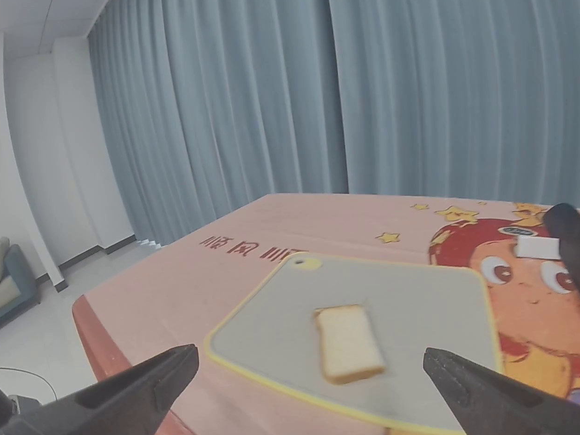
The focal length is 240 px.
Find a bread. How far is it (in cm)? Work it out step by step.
Pixel: (347, 343)
Edges: (319, 348), (376, 340)
Apparent span = √((376 − 319)² + (348 − 340)²) = 58 px
Actual span ≈ 4.7 cm
Depth = focal length × actual span ÷ apparent span = 240 × 4.7 ÷ 58 = 19.4 cm
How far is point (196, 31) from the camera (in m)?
1.111
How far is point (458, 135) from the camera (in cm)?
80.6
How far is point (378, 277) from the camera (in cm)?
27.5
